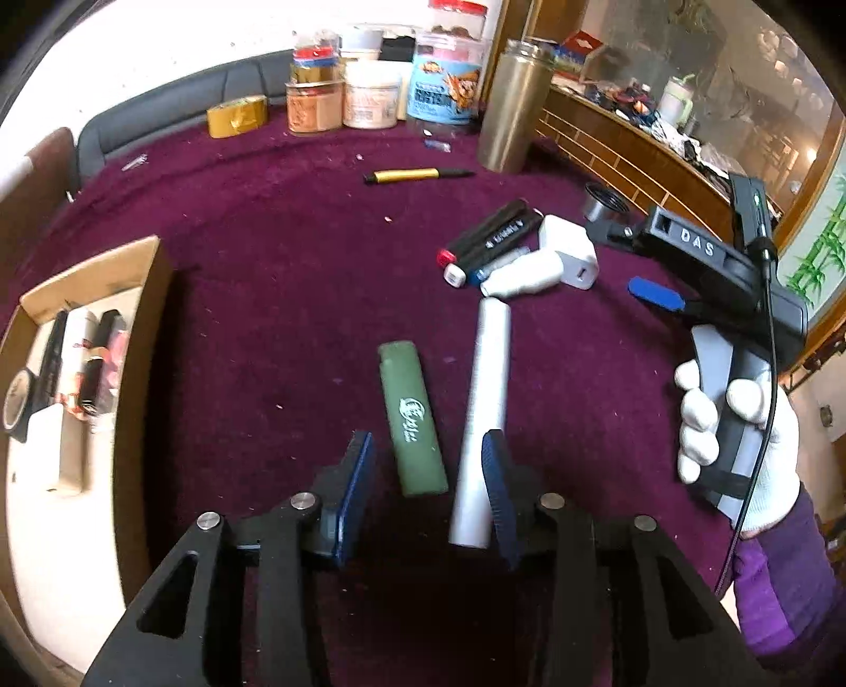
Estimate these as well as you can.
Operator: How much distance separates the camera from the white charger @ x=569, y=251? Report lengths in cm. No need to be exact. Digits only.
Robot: 22
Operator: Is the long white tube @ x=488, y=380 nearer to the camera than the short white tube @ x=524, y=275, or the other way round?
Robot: long white tube
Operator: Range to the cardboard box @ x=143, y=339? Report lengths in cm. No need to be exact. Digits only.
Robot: 13
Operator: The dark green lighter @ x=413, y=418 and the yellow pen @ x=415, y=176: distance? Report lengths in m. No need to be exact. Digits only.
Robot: 0.25
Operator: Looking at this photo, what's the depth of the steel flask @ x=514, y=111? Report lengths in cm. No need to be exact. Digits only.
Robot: 27
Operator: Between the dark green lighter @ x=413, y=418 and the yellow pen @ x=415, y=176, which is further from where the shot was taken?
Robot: yellow pen
